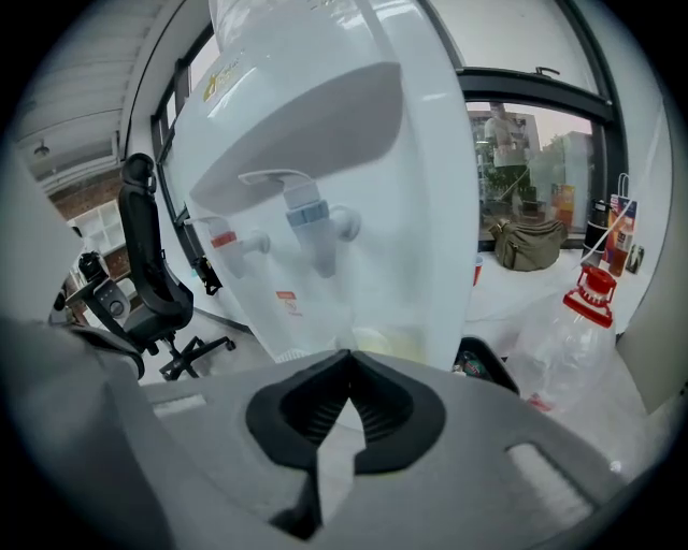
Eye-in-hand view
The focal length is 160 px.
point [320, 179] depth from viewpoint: 11.9 cm
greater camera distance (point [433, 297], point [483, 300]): point [483, 300]
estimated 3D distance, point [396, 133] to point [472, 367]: 61.5 cm
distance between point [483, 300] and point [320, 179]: 52.3 cm
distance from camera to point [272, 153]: 10.3 cm
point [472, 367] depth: 39.0 cm
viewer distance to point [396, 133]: 7.5 cm
